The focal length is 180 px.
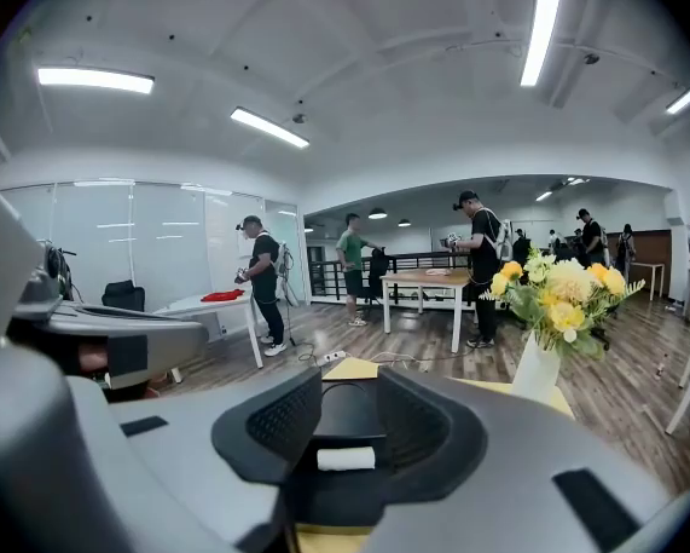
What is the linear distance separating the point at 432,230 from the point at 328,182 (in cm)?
267.8

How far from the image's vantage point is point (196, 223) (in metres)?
2.29

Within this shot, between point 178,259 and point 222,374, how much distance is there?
1.75 m

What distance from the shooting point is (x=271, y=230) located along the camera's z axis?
3553mm

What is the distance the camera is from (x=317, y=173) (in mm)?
3675

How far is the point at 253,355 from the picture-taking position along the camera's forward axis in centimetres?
201.2

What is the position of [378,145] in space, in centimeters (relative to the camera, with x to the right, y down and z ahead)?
(61.3, -238.2, 291.0)

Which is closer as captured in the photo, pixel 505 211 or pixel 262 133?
pixel 262 133

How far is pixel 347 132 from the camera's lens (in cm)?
311.7

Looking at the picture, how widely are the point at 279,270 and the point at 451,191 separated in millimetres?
4115

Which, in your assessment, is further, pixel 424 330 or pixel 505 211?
pixel 505 211

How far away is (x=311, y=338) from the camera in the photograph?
2.44 meters

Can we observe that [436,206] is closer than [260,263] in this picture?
No

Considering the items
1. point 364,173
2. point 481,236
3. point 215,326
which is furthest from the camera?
point 364,173

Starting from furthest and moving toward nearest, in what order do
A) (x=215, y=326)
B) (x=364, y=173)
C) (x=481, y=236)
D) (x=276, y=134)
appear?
1. (x=364, y=173)
2. (x=215, y=326)
3. (x=276, y=134)
4. (x=481, y=236)

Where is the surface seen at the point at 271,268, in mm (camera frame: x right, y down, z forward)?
(-800, -93, 1909)

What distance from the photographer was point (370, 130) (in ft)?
9.50

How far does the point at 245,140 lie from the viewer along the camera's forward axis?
258.4 cm

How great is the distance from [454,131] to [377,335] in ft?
11.11

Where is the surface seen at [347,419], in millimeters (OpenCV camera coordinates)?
(4, 229, 250)

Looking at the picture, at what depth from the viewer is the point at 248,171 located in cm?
294.2

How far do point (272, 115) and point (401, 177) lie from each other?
2.46 metres

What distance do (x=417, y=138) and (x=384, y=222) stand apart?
234.9 centimetres
